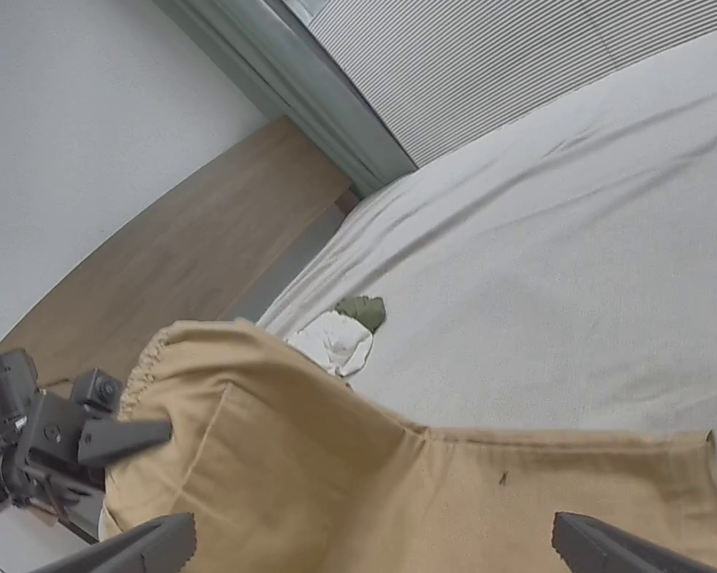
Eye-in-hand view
[INFO] depth to the point at (540,356): 11.5 in.
[INFO] estimated depth of the point at (612,325): 10.2 in.
[INFO] depth at the point at (622,307): 10.5 in.
[INFO] the point at (258,111) compared to the point at (278,434), nearer: The point at (278,434).
[INFO] greater camera distance (the point at (123,356), the point at (537,162)): The point at (123,356).
[INFO] the point at (278,434) / the point at (612,325) distance: 10.3 in.
